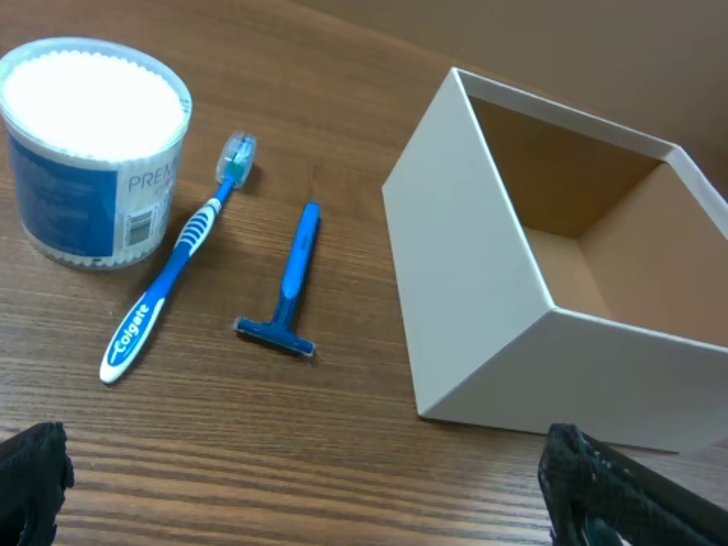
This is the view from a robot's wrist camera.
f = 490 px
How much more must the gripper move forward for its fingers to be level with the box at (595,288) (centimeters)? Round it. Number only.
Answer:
27
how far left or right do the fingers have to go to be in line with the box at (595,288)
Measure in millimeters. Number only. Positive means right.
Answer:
224
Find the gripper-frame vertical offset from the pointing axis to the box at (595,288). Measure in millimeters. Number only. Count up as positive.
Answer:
-106
